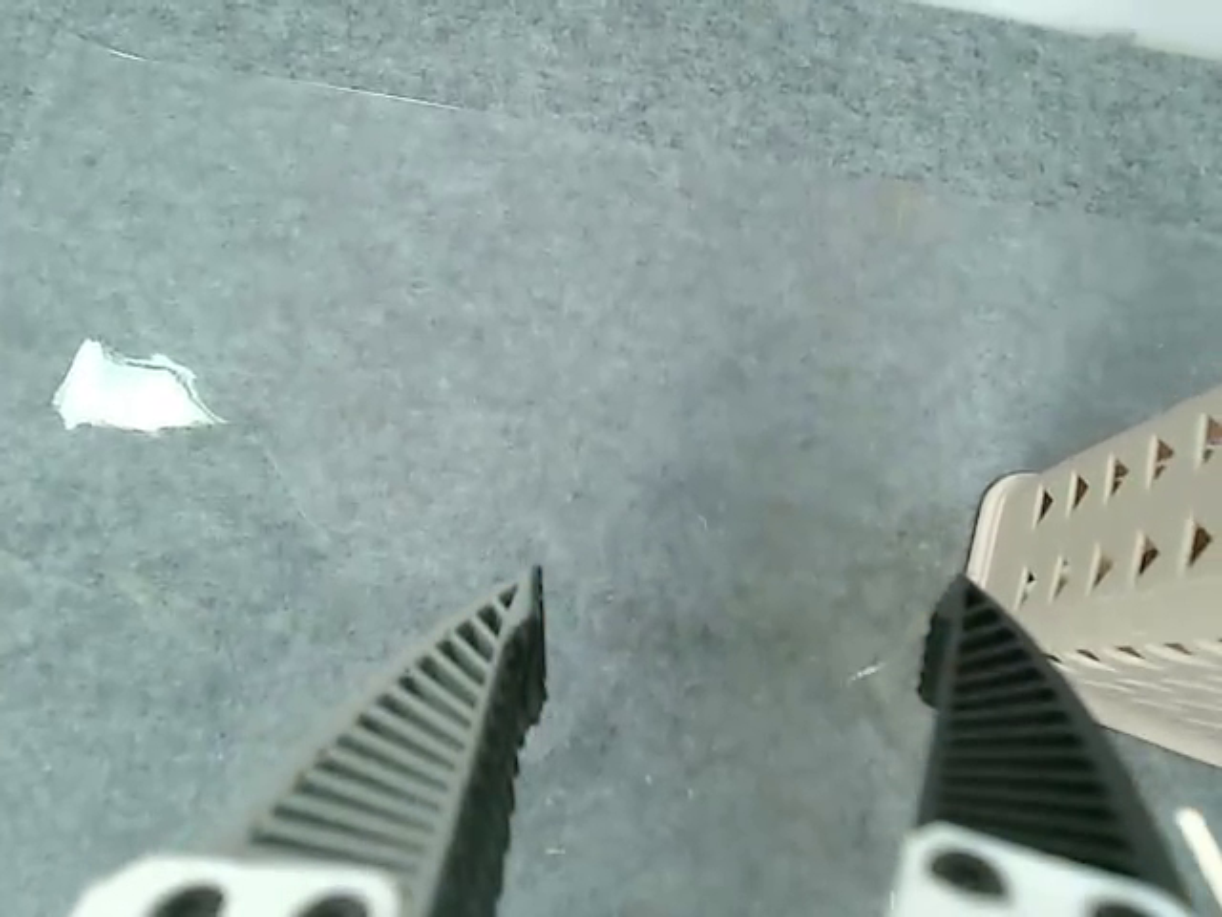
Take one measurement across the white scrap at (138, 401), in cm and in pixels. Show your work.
True size: about 2.3 cm
Opposite edges: (137, 430), (140, 357)
Size in the image = sqrt((140 - 137)^2 + (430 - 357)^2) = 73 px
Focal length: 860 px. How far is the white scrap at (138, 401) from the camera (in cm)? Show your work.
Depth = focal length * true size / size in the image = 860 * 2.3 / 73 = 27.1 cm
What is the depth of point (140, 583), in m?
0.250
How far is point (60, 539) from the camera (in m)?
0.251
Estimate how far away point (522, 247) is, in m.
0.300
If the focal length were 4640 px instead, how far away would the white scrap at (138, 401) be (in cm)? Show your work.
Depth = focal length * true size / size in the image = 4640 * 2.3 / 73 = 146.2 cm
